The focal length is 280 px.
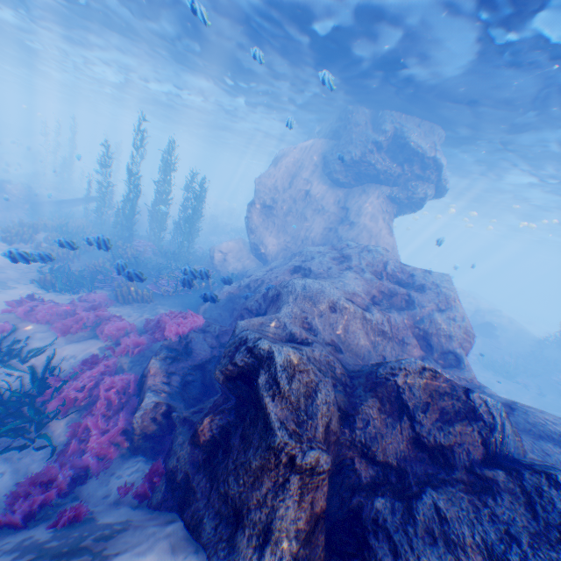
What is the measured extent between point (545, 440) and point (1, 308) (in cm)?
1592

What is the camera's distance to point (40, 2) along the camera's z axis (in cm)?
1523

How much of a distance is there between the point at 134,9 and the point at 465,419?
64.9 feet

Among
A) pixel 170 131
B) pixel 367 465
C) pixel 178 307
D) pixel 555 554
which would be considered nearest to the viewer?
pixel 555 554

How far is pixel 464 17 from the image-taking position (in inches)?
326

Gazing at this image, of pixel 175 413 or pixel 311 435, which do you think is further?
pixel 175 413

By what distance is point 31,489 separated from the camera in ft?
15.0

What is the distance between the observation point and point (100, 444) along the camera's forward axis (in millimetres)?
5902

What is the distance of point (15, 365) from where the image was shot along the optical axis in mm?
7203

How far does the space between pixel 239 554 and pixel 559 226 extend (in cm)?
4354

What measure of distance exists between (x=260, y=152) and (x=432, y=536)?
43855 millimetres

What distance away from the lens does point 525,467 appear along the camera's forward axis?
369cm

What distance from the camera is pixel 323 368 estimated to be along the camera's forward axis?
16.3ft

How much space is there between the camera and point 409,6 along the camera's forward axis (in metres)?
8.48

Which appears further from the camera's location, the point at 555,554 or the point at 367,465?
the point at 367,465

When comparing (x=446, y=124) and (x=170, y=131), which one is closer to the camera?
(x=446, y=124)

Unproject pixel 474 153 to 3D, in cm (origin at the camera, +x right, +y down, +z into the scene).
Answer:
(1257, -820, 1816)

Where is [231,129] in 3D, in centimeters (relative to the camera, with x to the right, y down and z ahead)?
(-554, -1722, 3195)

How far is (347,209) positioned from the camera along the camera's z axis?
16.7 m

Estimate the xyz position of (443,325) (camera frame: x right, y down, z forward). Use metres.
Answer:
(5.14, 1.43, 8.87)

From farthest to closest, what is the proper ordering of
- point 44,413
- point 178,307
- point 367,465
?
point 178,307, point 44,413, point 367,465

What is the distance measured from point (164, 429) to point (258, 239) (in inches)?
499

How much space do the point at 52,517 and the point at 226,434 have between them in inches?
118
